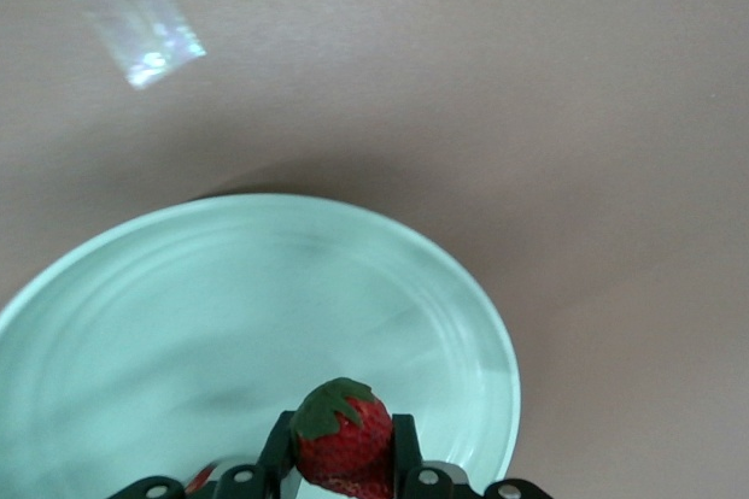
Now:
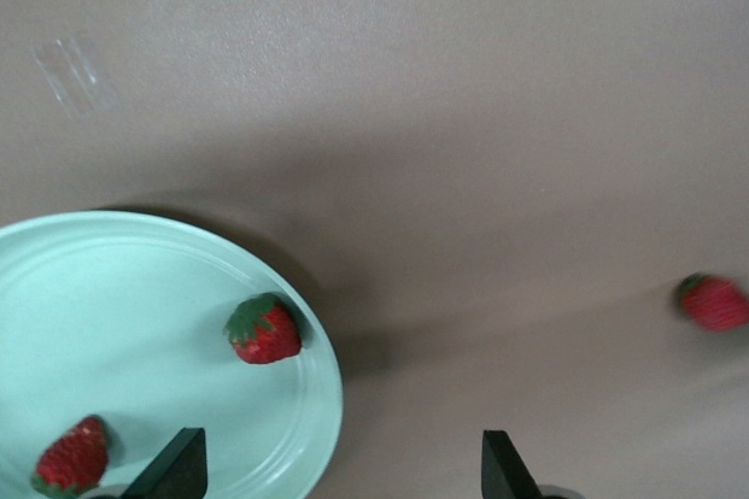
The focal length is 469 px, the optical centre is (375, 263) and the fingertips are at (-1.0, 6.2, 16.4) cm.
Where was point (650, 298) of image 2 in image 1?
out of view
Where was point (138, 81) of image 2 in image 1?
[218, 24]
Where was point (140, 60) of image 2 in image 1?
out of view
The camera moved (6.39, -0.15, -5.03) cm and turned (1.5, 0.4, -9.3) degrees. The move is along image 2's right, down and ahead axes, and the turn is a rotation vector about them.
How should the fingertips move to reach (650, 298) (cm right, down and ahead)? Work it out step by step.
Match in image 1: out of view, so can't triangulate
Depth by eye ≈ 28.4 cm
Right of the camera ≈ 16.8 cm
Down from the camera ≈ 2.2 cm
Offset = (right, down, depth) - fingertips = (16.8, 2.2, 28.4) - (-1.0, 6.2, 16.4) = (17.8, -4.0, 12.0) cm
Between the fingers? no
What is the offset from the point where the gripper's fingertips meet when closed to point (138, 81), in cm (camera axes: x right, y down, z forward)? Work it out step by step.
Match in image 1: (218, 24)
Lens distortion: small
Corrected for the turn = (218, 24) rotated by (-1.5, -0.4, 9.3) degrees = (256, 17)
Disparity in x = 256 - 138 = 118 px
Pixels from centre = 256 - 375 = -119 px
Depth = (focal length * move right - pixels from centre * move ahead) / disparity = (469 * 6.39 - (-119) * (-5.03)) / 118 = (2996.91 - 598.57) / 118 = 2398.34 / 118 = 20.3 cm
Right of the camera ≈ -10.4 cm
Down from the camera ≈ -8.0 cm
Offset = (right, down, depth) - fingertips = (-10.4, -8.0, 20.3) - (-1.0, 6.2, 16.4) = (-9.4, -14.2, 3.9) cm
Between the fingers? no
